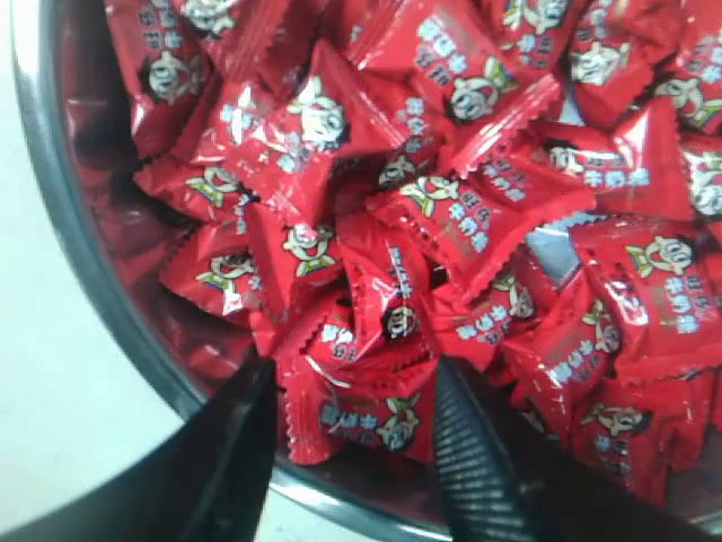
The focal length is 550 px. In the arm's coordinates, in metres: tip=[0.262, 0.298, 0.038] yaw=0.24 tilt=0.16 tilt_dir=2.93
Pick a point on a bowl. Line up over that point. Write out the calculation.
Bowl: pixel (379, 496)
Spot straight below the gripper: (372, 335)
Gap right in the image ≈ 0.005 m
Gap up in the image ≈ -0.035 m
Image right, in the arm's axes = (cos(yaw), sin(yaw)) = (cos(0.24), sin(0.24)) = (0.971, 0.238)
Image up, in the arm's axes = (-sin(yaw), cos(yaw)) = (-0.238, 0.971)
Move = gap right × image right + gap up × image up = 0.005 × (0.971, 0.238) + (-0.035) × (-0.238, 0.971) = (0.013, -0.033) m
Target = tip + move = (0.262, 0.298) + (0.013, -0.033) = (0.275, 0.265) m
Length of the move = √(0.013² + (-0.033)²) = 0.035 m
Lined up already (within 0.02 m)? 0.035 ≥ 0.02, so no
